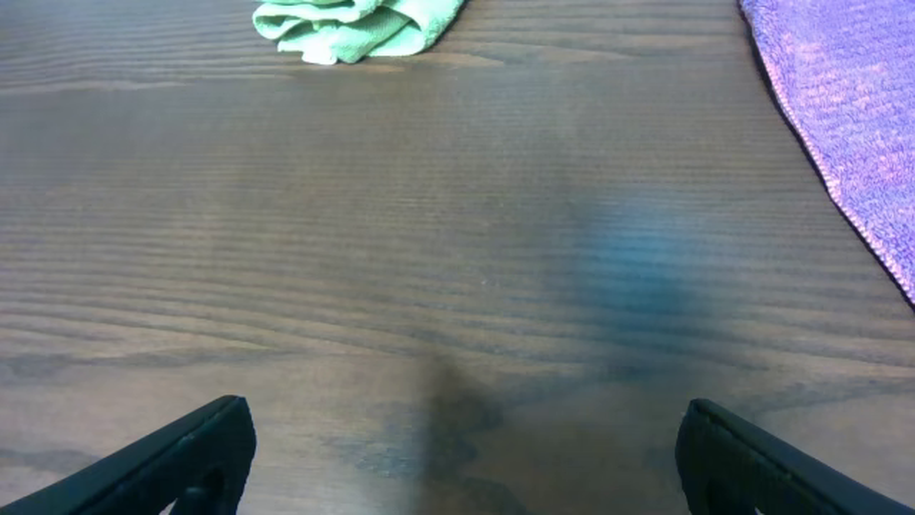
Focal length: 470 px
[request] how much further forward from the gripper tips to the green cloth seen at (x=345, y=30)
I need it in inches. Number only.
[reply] 9.7
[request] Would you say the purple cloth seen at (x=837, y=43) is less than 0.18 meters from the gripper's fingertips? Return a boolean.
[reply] False
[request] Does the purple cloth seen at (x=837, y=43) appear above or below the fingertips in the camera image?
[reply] Above
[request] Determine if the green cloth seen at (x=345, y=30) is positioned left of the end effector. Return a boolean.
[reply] True
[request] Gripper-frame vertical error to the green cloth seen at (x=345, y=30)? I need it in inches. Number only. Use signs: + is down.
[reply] -2.9
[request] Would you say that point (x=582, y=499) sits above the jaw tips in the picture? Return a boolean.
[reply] False
